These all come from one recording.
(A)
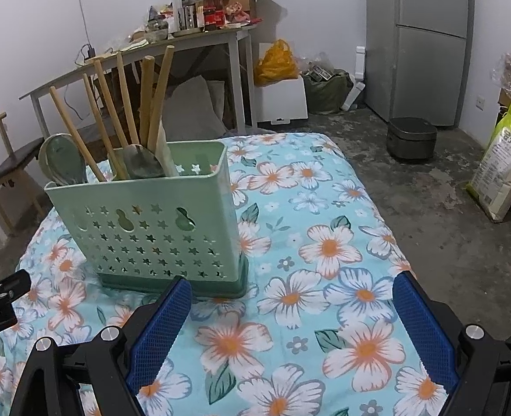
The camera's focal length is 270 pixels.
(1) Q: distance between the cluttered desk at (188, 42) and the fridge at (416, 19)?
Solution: 142.9 centimeters
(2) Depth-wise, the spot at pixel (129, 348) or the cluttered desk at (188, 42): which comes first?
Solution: the spot at pixel (129, 348)
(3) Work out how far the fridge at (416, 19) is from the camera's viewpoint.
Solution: 118.4 centimeters
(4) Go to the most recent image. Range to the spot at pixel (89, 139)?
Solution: 126.2 centimeters
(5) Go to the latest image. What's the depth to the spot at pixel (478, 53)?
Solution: 119.8 centimeters
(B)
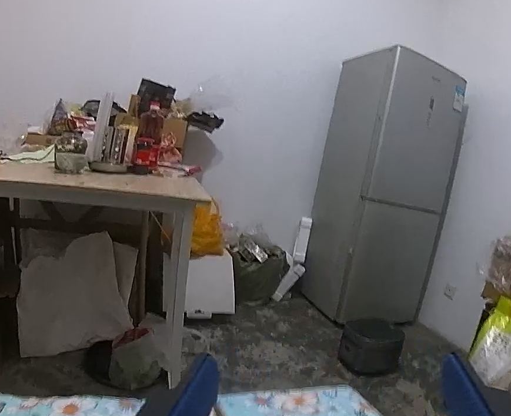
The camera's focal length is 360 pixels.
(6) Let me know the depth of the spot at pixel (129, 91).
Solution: 204.5 centimeters
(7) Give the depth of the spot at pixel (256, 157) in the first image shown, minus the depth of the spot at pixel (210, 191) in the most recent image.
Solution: -182.8 centimeters
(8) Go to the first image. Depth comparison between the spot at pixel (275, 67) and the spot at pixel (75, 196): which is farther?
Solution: the spot at pixel (275, 67)
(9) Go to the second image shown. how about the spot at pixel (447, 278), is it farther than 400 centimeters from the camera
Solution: no
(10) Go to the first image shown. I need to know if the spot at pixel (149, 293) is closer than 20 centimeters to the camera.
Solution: no
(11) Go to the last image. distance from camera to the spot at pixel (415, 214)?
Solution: 197.0 centimeters
